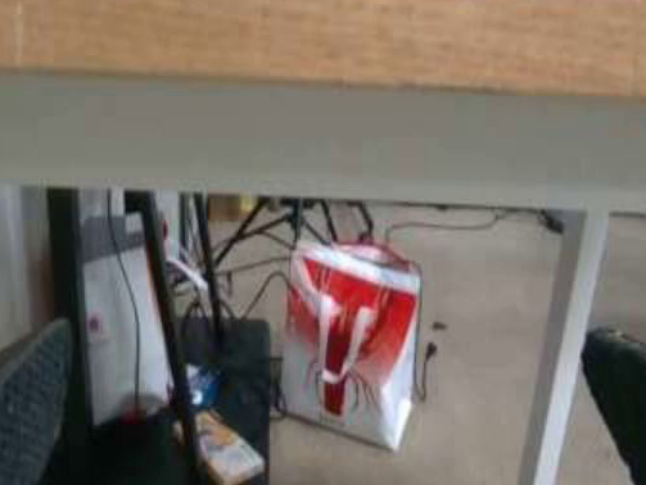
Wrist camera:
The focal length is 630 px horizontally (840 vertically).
Input: How far is the surface at (500, 411) from me, looking through this camera?
Output: The surface at (500, 411) is at a depth of 153 cm.
Input: How far is the surface at (296, 304) from me, looking through this camera?
Output: The surface at (296, 304) is at a depth of 137 cm.
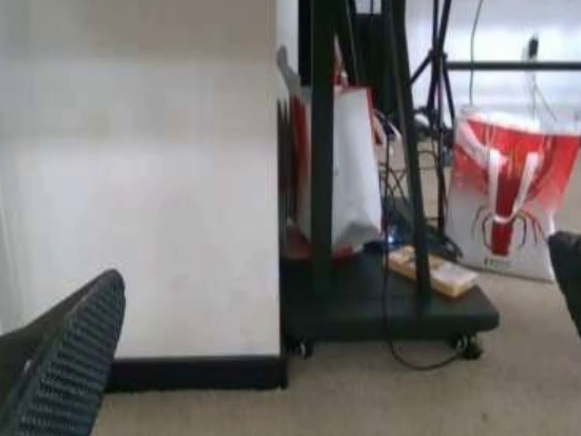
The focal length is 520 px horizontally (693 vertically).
Input: How far is the surface at (193, 24) from me, looking through this camera?
Output: The surface at (193, 24) is at a depth of 76 cm.
Input: How far is the surface at (474, 45) from me, looking through this camera?
Output: The surface at (474, 45) is at a depth of 277 cm.
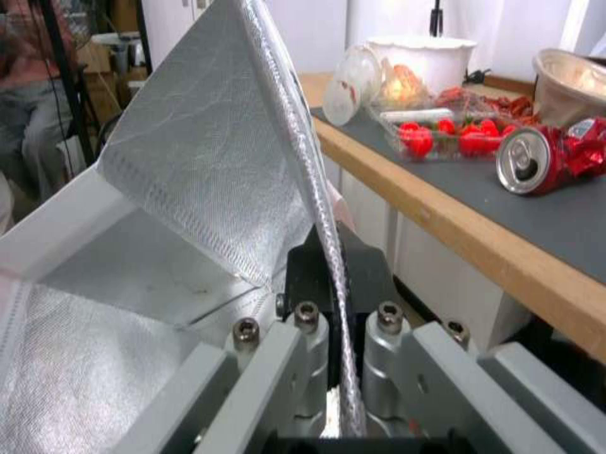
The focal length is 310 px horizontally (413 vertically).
Input: How far is the surface at (65, 253) from me, looking through this camera?
Output: The surface at (65, 253) is at a depth of 19 cm.
Input: How far is the surface at (382, 220) from me, looking through this camera?
Output: The surface at (382, 220) is at a depth of 138 cm.
